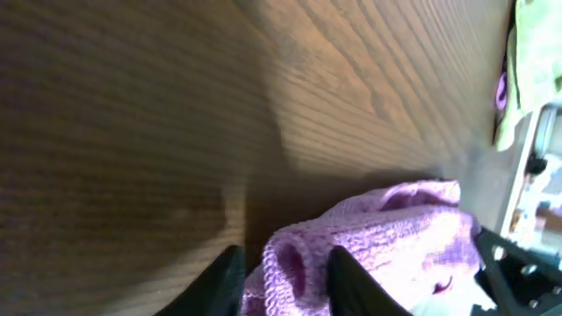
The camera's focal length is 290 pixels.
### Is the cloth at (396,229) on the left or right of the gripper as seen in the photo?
right

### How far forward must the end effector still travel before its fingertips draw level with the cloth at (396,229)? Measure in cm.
approx. 4.4 cm

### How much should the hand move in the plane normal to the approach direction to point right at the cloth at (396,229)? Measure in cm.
5.9 cm to the right, 2.4 cm down

